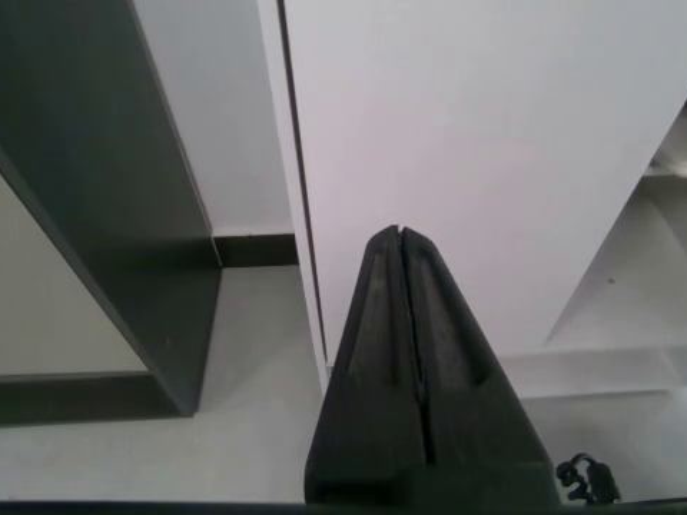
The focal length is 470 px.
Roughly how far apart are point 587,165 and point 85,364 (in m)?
0.46

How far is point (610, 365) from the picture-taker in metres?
0.56

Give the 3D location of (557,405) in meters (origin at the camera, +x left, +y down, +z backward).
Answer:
(-0.266, 0.185, -0.568)

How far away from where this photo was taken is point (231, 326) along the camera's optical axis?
659 millimetres

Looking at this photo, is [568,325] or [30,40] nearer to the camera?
[30,40]

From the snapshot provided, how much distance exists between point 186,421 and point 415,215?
1.356ft

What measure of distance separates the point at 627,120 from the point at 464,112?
9.8 centimetres

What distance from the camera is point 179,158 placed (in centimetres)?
55.8

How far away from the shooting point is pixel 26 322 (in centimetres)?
39.8

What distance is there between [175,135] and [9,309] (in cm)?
25.9

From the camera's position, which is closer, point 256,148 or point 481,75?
point 481,75

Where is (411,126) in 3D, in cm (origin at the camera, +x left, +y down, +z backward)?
(-3.8, -7.4, -26.5)

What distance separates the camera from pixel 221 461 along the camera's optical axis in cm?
53.6

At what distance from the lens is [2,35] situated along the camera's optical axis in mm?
274

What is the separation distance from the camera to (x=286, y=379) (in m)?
0.60

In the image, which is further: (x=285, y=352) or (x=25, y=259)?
(x=285, y=352)

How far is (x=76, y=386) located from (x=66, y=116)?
358 mm

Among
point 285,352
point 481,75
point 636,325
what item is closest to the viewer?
point 481,75

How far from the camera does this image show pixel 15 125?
282mm

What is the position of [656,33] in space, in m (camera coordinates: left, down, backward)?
(-0.157, -0.112, -0.228)

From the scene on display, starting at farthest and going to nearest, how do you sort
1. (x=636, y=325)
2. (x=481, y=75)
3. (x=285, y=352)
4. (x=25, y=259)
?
(x=285, y=352)
(x=636, y=325)
(x=25, y=259)
(x=481, y=75)

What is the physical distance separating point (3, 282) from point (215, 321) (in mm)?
327

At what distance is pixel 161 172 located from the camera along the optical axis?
0.50 meters
